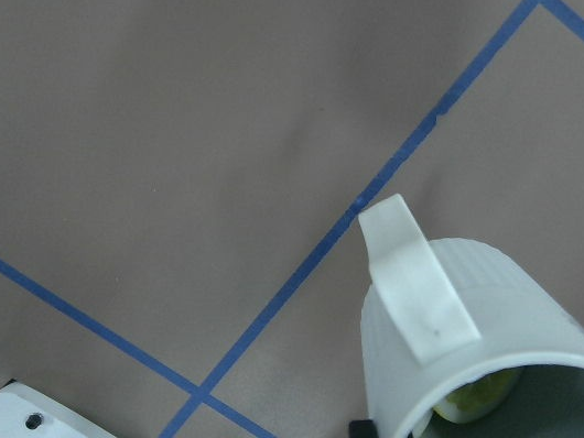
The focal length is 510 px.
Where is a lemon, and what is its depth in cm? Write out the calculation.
Position in the image: (477, 398)
Edges: (441, 416), (518, 378)
Size in the image = sqrt((518 - 441)^2 + (416 - 378)^2) = 86 px
Physical size: about 3.6 cm
Depth = focal length * physical size / size in the image = 510 * 3.6 / 86 = 21.3 cm
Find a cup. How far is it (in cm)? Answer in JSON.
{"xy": [452, 316], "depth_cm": 14.5}
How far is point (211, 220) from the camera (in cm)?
37.6
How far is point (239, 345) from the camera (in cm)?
40.2
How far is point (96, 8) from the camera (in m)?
0.339
